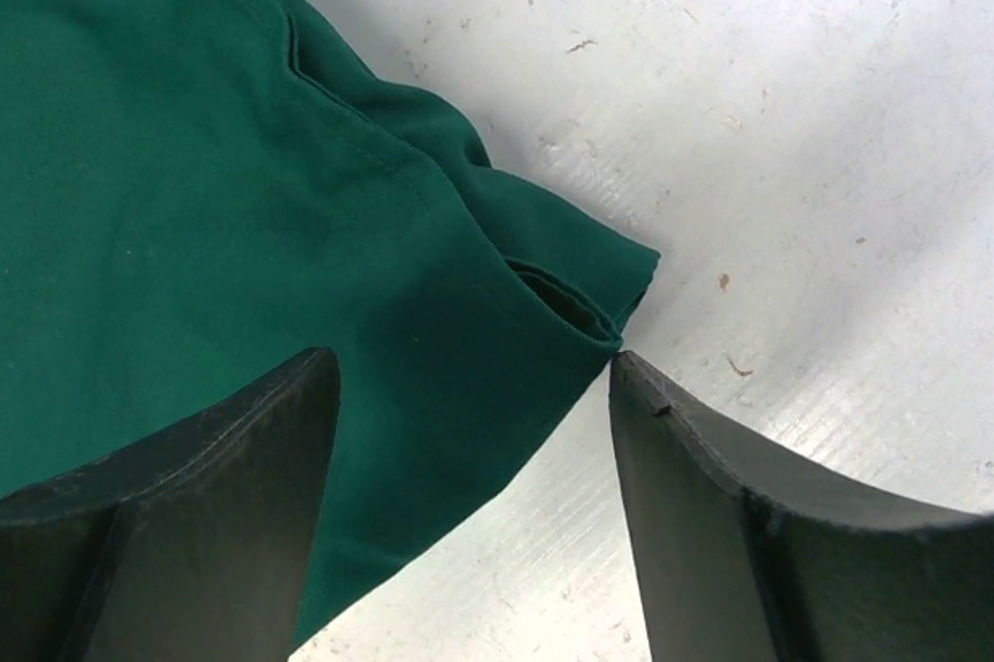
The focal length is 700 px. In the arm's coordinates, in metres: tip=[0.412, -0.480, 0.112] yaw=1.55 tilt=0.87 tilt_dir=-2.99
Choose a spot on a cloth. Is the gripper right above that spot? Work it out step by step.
Cloth: pixel (139, 201)
Where the gripper would land: (473, 361)
Offset right in the image ~ -0.106 m
Offset up in the image ~ 0.038 m
Image right, in the arm's axes = (cos(yaw), sin(yaw)) = (cos(1.55), sin(1.55)) = (0.021, 1.000)
Image up, in the arm's axes = (-sin(yaw), cos(yaw)) = (-1.000, 0.021)
Move = offset right * image right + offset up * image up = -0.106 * (0.021, 1.000) + 0.038 * (-1.000, 0.021) = (-0.040, -0.105) m
Goal = tip + move = (0.412, -0.480) + (-0.040, -0.105) = (0.372, -0.585) m
Distance to move = sqrt((-0.040)**2 + (-0.105)**2) = 0.112 m
Lined up (within 0.02 m)? 0.112 >= 0.02, so no
